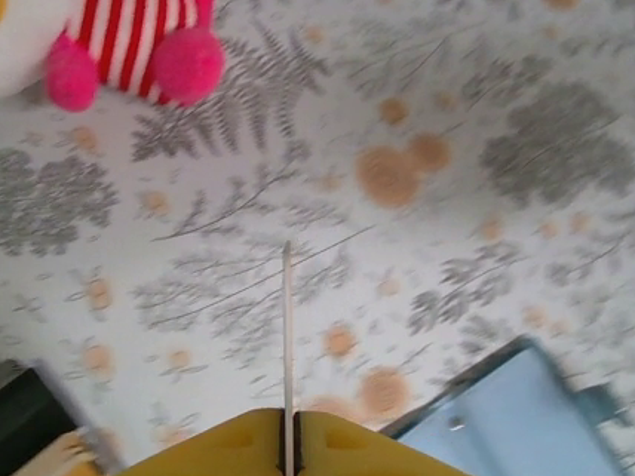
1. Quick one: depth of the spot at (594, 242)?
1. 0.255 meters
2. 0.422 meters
2
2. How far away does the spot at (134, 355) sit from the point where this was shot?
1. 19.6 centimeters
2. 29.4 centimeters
2
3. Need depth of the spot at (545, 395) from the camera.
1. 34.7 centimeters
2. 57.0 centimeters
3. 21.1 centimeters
1
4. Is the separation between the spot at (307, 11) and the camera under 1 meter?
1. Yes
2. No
1
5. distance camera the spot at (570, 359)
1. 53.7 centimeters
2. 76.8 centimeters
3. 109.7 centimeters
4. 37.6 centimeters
4
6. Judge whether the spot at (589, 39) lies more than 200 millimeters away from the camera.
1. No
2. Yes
2
